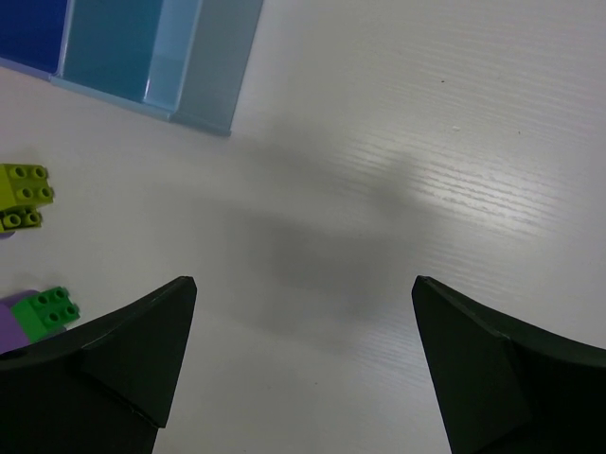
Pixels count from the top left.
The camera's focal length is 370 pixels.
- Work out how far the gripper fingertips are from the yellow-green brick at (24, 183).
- 25.4 centimeters.
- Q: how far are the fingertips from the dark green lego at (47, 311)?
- 24.5 centimeters.
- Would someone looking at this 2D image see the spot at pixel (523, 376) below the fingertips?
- Yes.
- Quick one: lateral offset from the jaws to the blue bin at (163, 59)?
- Left: 9.8 centimeters.
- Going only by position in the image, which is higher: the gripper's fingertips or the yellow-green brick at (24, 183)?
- The yellow-green brick at (24, 183).
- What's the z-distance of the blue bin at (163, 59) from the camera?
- 25.8 centimeters.
